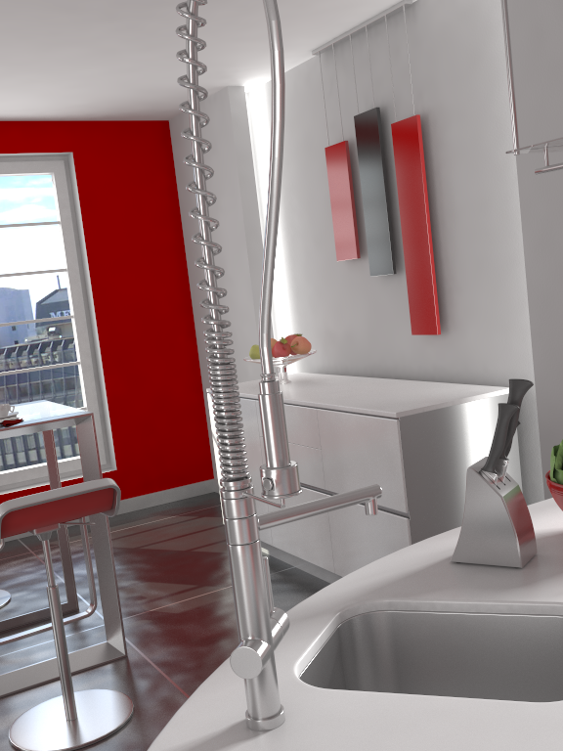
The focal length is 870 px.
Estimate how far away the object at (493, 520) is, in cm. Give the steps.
Endpoints: (483, 459), (483, 565)
Physical span ~ 19.0 cm
Apparent span = 565 - 459 = 106 px
Distance from the camera = focal length * physical span / apparent span = 870 * 19.0 / 106 = 155.9 cm
